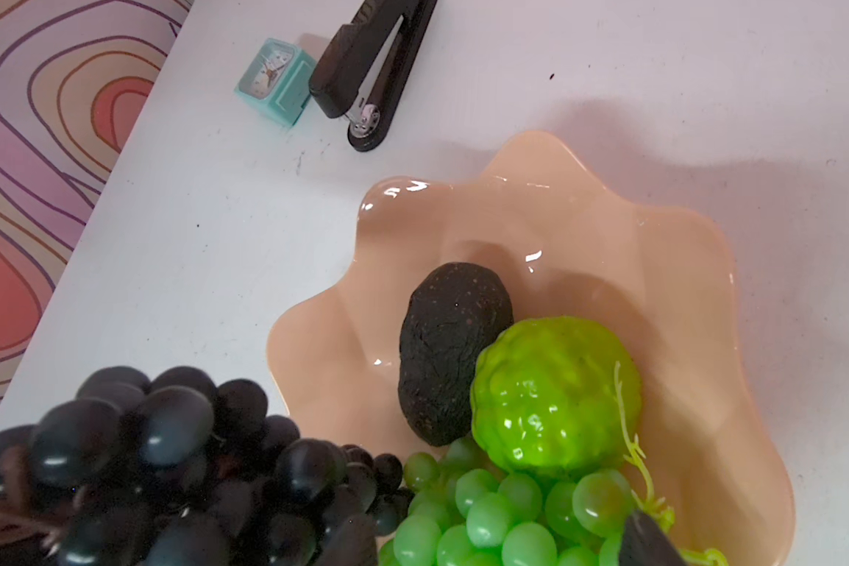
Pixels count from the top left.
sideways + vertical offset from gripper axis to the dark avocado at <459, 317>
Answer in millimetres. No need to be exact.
16 millimetres left / 43 millimetres down.
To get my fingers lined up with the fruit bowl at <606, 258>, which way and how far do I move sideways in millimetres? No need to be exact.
56 millimetres right.
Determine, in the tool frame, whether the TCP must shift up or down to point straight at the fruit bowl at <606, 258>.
Down.
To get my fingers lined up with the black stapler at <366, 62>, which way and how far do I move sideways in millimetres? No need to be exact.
94 millimetres left.
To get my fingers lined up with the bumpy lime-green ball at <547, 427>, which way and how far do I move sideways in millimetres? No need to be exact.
21 millimetres right.
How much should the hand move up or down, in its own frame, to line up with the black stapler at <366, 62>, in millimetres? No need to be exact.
43 millimetres up.
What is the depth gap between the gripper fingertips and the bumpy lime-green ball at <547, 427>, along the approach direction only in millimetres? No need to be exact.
81 millimetres.
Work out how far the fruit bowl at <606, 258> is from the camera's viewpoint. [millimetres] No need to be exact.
245 millimetres.
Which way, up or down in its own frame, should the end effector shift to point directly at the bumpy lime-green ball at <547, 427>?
Down.
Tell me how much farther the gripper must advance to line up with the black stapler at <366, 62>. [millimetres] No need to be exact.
329 millimetres.
